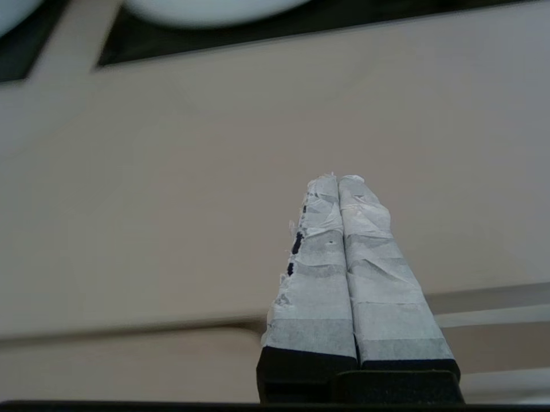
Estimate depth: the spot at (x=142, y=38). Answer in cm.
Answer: About 44.4 cm.
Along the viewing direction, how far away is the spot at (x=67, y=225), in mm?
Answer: Depth: 309 mm.
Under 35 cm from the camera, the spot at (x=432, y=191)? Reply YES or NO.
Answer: YES.
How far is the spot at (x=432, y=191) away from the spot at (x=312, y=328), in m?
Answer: Best guess: 0.212 m.
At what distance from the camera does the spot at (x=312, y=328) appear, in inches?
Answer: The spot at (x=312, y=328) sits about 3.0 in away.
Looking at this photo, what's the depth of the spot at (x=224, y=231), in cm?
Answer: Roughly 27.6 cm from the viewpoint.
